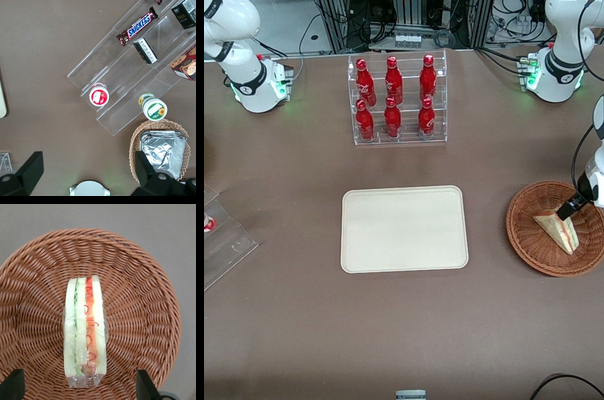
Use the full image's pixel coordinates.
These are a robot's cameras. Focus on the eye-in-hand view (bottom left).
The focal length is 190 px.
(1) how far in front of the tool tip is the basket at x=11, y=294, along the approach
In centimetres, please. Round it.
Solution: 14 centimetres
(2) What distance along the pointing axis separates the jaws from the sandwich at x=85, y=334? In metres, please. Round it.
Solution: 0.07 metres
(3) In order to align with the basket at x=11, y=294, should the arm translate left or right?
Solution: left
